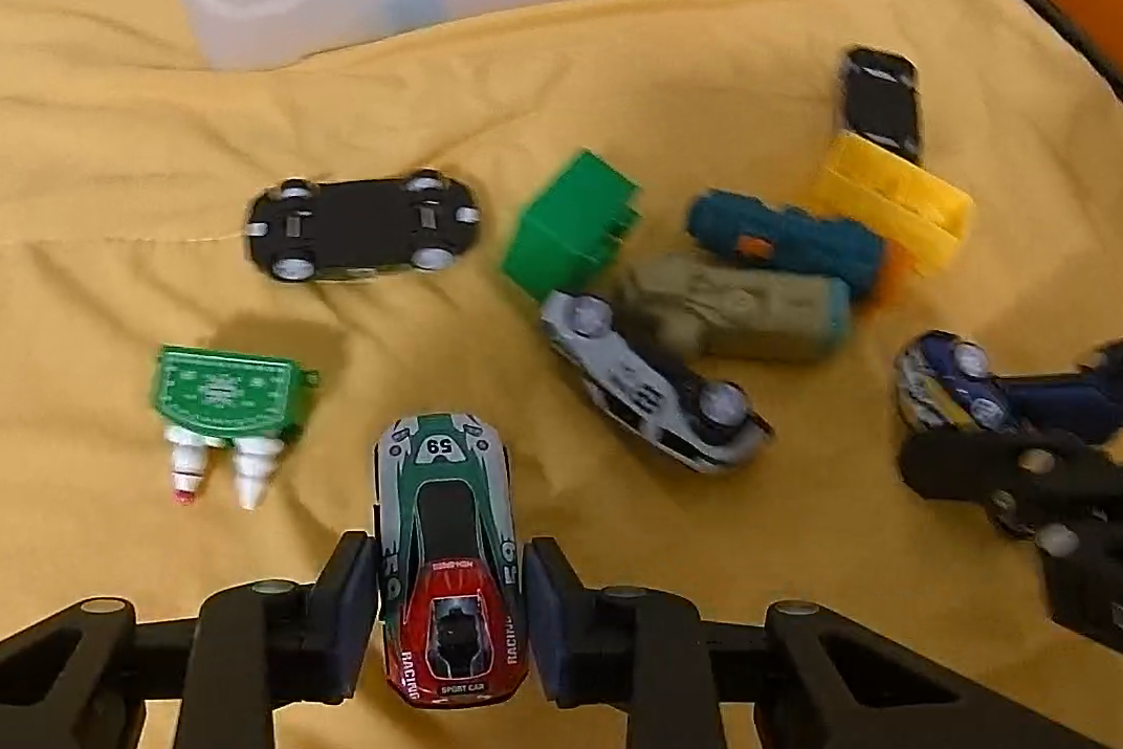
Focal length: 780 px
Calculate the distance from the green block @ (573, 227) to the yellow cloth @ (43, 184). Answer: 177 mm.
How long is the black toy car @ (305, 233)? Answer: 64 mm.
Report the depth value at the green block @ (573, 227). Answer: 187 mm.
